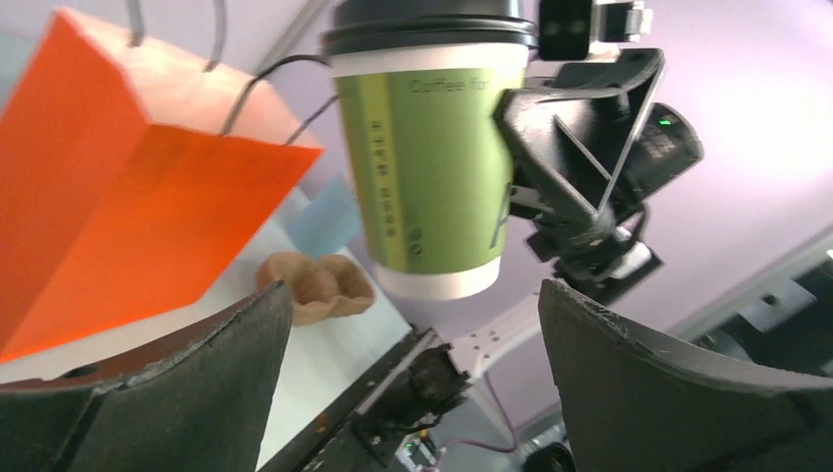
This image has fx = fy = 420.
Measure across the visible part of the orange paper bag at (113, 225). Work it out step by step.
Real size ≈ 29.0 cm
Edges: (50, 346), (201, 58)
Size in pixels = √((201 − 50)² + (346 − 58)²) = 325 px
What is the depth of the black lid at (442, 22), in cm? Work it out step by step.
Real size ≈ 7.4 cm
Edges: (333, 28), (525, 19)
Size in pixels = √((525 − 333)² + (28 − 19)²) = 192 px
Depth = focal length × real size / size in pixels = 420 × 7.4 / 192 = 16.2 cm
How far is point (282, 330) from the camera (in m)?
0.140
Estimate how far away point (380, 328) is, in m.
0.818
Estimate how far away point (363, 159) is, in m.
0.174
